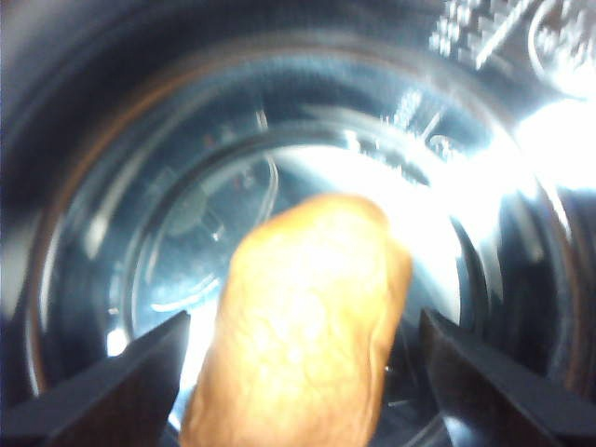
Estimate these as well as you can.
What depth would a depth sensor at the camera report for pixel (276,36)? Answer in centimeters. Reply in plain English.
The image puts pixel (276,36) at a depth of 13.9 centimeters.
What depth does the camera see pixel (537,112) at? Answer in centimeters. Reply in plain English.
The z-distance from the camera to pixel (537,112) is 12.1 centimeters.
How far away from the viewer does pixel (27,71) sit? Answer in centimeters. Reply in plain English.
Measured from the camera, pixel (27,71) is 12.0 centimeters away.
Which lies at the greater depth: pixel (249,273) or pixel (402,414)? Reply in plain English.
From the camera's viewpoint, the farther of pixel (249,273) and pixel (402,414) is pixel (402,414).
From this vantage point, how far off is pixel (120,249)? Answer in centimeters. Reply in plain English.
The distance between the lens and pixel (120,249) is 16.5 centimeters.
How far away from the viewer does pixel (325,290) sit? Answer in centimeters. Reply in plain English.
Relative to the camera, pixel (325,290) sits at a depth of 9.6 centimeters.
